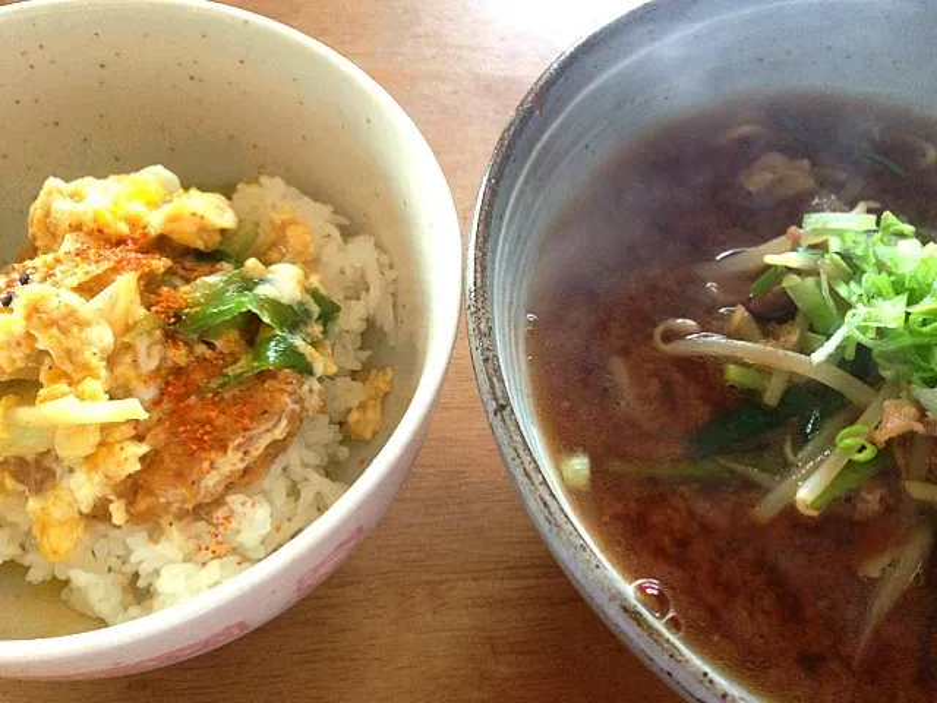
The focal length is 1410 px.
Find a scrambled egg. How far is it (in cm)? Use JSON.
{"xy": [128, 211], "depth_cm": 33.2}
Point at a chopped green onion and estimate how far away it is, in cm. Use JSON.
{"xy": [813, 303], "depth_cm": 33.3}
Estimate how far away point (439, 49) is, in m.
0.438
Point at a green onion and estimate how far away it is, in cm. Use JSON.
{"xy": [239, 308], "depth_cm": 32.0}
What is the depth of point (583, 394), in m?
0.336
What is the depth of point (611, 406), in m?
0.336
